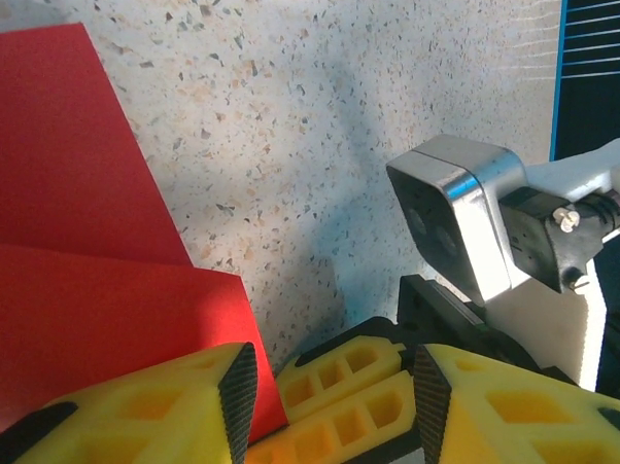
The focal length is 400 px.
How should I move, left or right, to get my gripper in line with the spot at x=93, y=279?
left
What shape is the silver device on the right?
Boxy with rounded corners
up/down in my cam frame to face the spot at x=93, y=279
up
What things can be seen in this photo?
Red sheet-like material, speckled surface, yellow gripper fingers, silver camera-like device
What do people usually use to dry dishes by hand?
A dish towel
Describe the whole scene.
A gripper is reaching over a pale, speckled surface, with flat red material lying on the left. On the right is a metallic device on a dark mount, with more gripper parts below it. Soft shadows fall across the surface.
